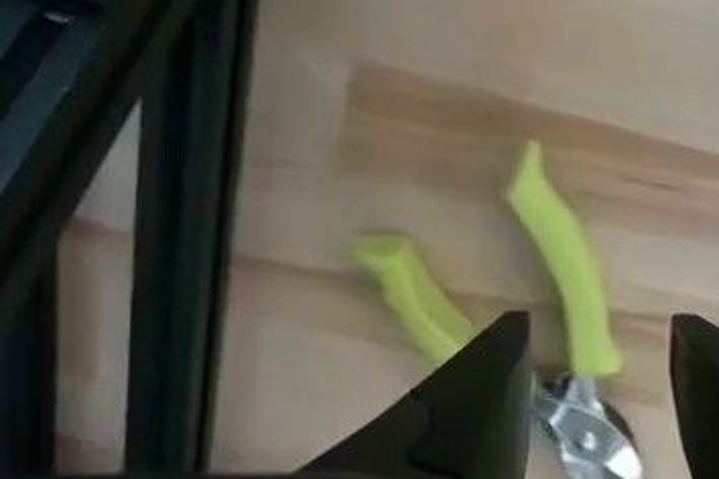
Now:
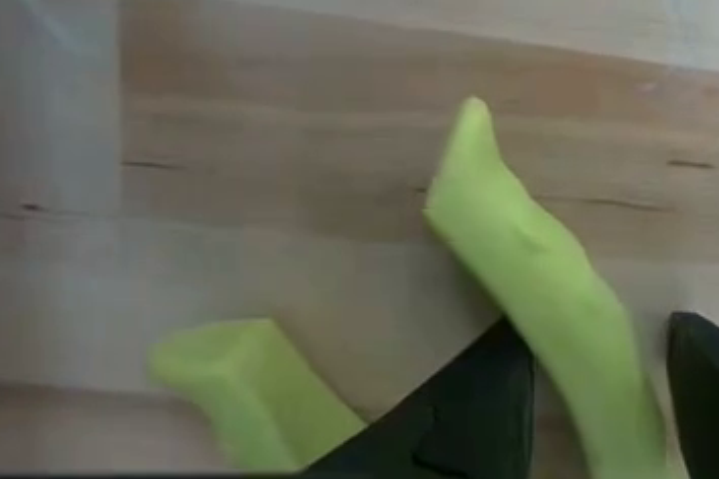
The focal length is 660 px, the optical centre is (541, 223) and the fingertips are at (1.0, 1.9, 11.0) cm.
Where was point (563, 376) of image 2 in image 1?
[563, 287]
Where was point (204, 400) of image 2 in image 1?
[381, 276]
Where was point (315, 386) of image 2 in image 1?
[425, 278]
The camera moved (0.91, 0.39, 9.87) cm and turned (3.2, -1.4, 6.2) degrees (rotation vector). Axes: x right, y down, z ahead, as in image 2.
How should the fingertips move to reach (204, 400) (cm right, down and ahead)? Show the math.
In image 1: (381, 276)
Lens distortion: small
Corrected for the turn = (381, 276) rotated by (-3.2, 1.4, -6.2) degrees = (406, 329)
Parallax in x = 406 - 204 = 202 px
Pixels from centre = 406 - 541 = -135 px
Depth = (focal length * move right - pixels from centre * move ahead) / parallax = (660 * 0.91 - (-135) * 9.87) / 202 = (600.6 - (-1332.45)) / 202 = 1933.05 / 202 = 9.6 cm
Right of the camera = (x - centre x) * depth / focal length = (204 - 541) * 9.6 / 660 = -4.9 cm
Down from the camera = (y - centre y) * depth / focal length = (400 - 223) * 9.6 / 660 = 2.6 cm
Offset = (right, down, depth) - fingertips = (-4.9, 2.6, 9.6) - (1.0, 1.9, 11.0) = (-5.9, 0.7, -1.4) cm
Between the fingers? no
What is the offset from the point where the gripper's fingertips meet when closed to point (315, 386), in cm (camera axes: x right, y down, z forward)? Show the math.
In image 1: (425, 278)
Lens distortion: small
Corrected for the turn = (425, 278) rotated by (-3.2, 1.4, -6.2) degrees = (449, 326)
Parallax in x = 449 - 315 = 134 px
Pixels from centre = 449 - 541 = -92 px
Depth = (focal length * move right - pixels from centre * move ahead) / parallax = (660 * 0.91 - (-92) * 9.87) / 134 = (600.6 - (-908.04)) / 134 = 1508.64 / 134 = 11.3 cm
Right of the camera = (x - centre x) * depth / focal length = (315 - 541) * 11.3 / 660 = -3.9 cm
Down from the camera = (y - centre y) * depth / focal length = (386 - 223) * 11.3 / 660 = 2.8 cm
Offset = (right, down, depth) - fingertips = (-3.9, 2.8, 11.3) - (1.0, 1.9, 11.0) = (-4.9, 0.9, 0.3) cm
Between the fingers? maybe
